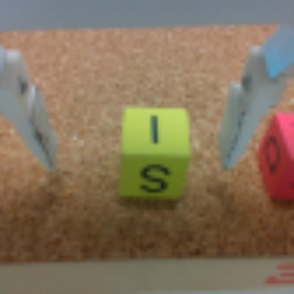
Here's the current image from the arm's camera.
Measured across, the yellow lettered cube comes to 3.1 centimetres.
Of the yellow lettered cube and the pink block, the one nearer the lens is the yellow lettered cube.
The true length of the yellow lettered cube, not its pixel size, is 4.6 centimetres.
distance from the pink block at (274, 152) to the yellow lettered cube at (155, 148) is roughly 7.0 centimetres
